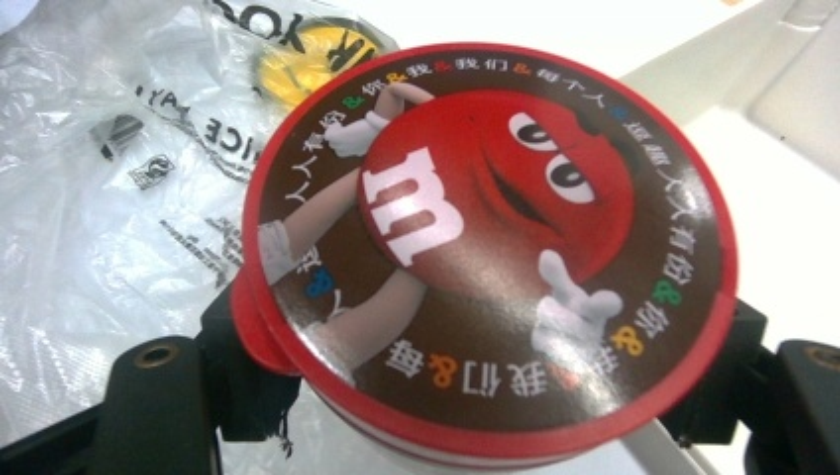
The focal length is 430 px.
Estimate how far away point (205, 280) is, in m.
0.205
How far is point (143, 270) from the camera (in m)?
0.206
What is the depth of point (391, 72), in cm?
6.2
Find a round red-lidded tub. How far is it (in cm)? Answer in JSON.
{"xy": [486, 285], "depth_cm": 4.4}
